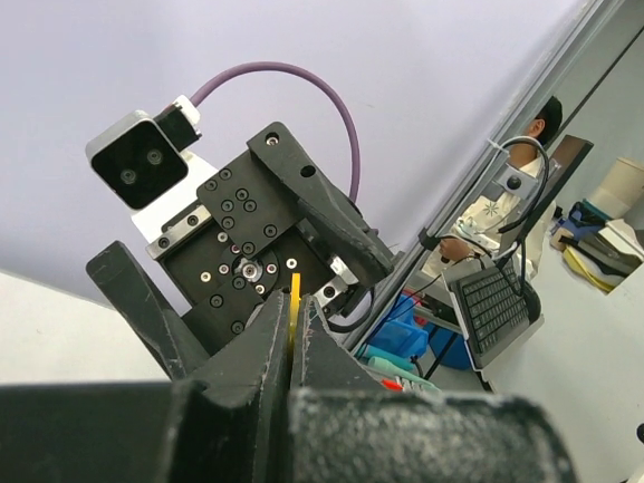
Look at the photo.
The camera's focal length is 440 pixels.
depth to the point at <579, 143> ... 60 cm.
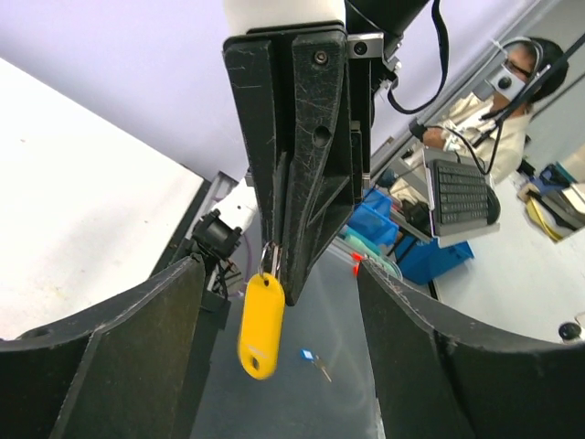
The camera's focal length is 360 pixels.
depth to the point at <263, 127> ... 17 cm.
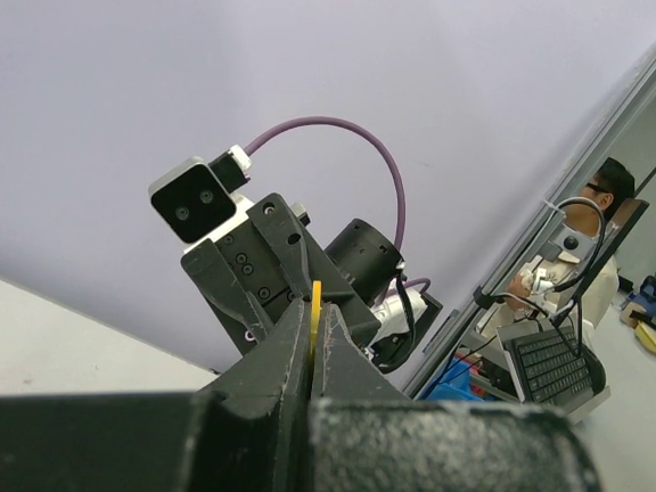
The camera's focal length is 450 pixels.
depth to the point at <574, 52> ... 67 cm.
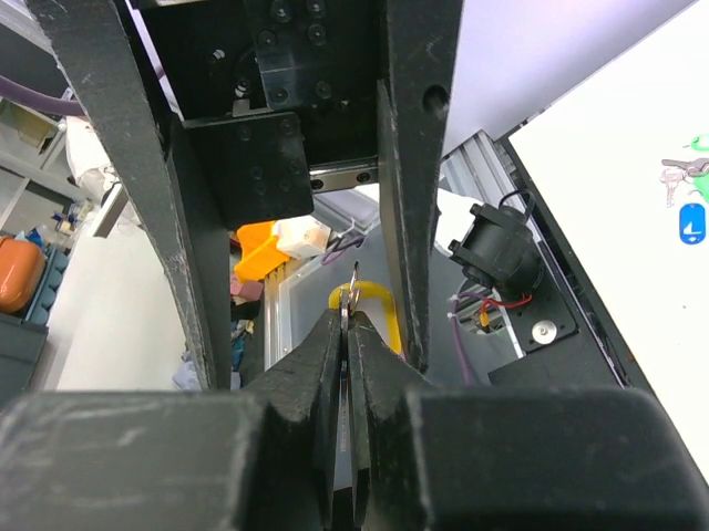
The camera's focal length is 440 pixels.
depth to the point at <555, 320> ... 52 cm.
